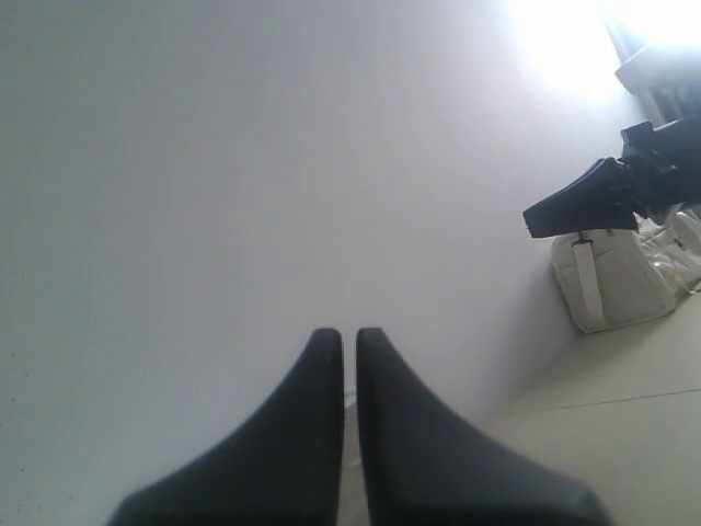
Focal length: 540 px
Tell me if the point at x=456, y=426 is beyond 20cm from the camera. Write 1 for yes and 0 for no.
0
Tell me if the point at x=651, y=335 is beyond 90cm from the camera. Write 1 for yes and 0 for no.
1
Tell me if the point at x=612, y=320 is beyond 300cm from the camera. Write 1 for yes and 0 for no.
0
Tell me if the point at x=115, y=308 is beyond 30cm from the camera. Write 1 for yes and 0 for no.
1
Tell me if the point at x=632, y=377 is beyond 40cm from the camera. Write 1 for yes and 0 for no.
1
Tell me if the point at x=417, y=66 is beyond 60cm from the camera. Write 1 for yes and 0 for no.
1
